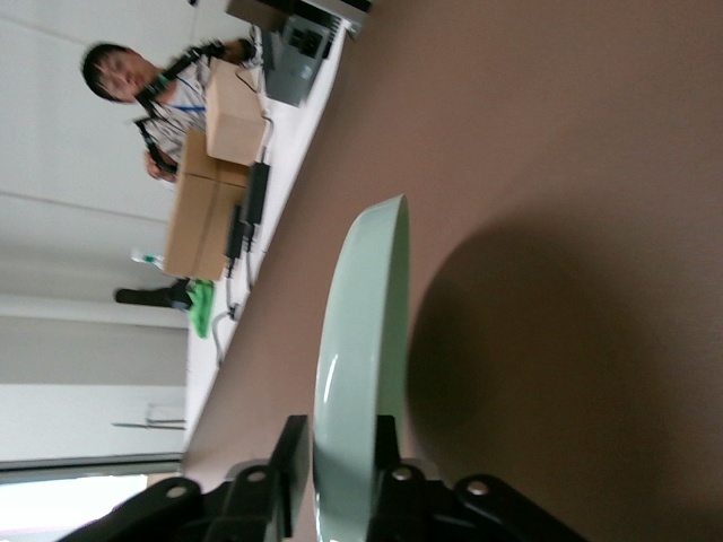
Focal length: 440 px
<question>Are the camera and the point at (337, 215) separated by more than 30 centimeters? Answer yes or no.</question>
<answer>Yes</answer>
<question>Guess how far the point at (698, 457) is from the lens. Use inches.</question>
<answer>Roughly 6 inches.</answer>
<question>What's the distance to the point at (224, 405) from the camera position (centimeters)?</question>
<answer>About 80 centimeters from the camera.</answer>
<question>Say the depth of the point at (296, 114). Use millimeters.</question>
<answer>The depth is 660 millimeters.</answer>
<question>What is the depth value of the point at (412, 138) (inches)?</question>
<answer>The camera is 13 inches from the point at (412, 138).</answer>
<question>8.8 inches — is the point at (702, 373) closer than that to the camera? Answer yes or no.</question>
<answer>Yes</answer>
